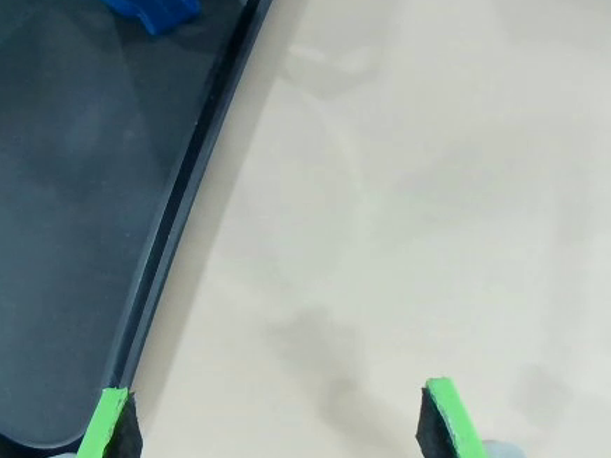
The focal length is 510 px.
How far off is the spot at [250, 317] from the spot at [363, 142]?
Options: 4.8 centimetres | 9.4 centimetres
9.4 centimetres
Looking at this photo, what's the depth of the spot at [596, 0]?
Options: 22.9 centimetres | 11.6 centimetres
22.9 centimetres
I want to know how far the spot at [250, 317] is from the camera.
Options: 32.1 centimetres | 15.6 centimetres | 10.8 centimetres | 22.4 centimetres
22.4 centimetres
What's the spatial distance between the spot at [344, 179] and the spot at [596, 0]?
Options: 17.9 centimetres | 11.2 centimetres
17.9 centimetres
